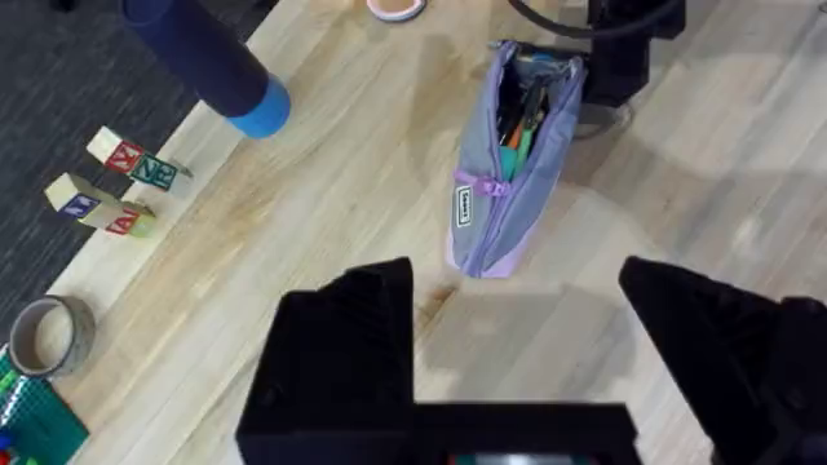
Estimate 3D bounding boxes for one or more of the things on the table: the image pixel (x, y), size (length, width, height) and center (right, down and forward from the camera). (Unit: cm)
- gray pencil case: [494, 216], [22.3, 9.0, 10.3], [9.3, -6.7, 45.3] cm

